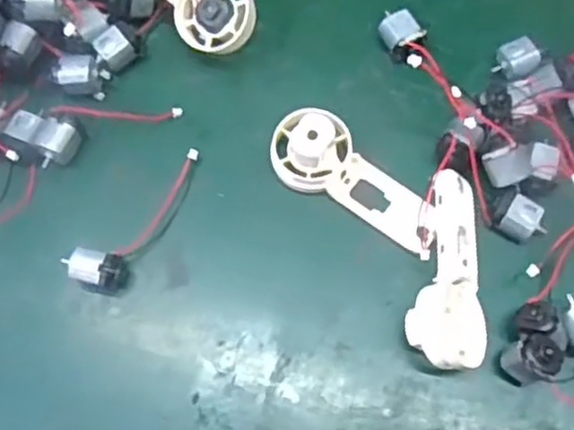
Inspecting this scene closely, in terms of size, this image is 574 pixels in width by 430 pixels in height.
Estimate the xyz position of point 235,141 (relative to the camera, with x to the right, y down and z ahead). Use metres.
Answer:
(-0.027, -0.038, 0.373)

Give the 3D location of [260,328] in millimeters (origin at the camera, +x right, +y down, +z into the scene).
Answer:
(-13, 55, 341)

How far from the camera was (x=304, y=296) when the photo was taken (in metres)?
0.345

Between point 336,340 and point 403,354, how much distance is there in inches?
1.26

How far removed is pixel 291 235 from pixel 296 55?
102mm

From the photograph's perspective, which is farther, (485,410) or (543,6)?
(543,6)

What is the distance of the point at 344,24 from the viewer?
0.393 metres

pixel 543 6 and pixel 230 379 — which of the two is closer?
pixel 230 379

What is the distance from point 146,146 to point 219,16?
0.076m

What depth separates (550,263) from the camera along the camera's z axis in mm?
339

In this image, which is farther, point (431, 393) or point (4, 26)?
point (4, 26)

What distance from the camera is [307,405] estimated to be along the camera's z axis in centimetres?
32.8

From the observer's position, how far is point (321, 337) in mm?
339

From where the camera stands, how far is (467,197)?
345mm

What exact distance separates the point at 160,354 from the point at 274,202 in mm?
93

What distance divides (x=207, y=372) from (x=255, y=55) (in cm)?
17.1

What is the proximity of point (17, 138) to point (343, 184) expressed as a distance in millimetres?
165

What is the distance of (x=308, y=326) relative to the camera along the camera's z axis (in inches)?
13.40

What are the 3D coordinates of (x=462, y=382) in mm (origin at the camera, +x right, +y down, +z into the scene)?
(82, 79, 330)

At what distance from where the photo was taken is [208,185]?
14.36 inches

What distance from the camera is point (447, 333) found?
315mm
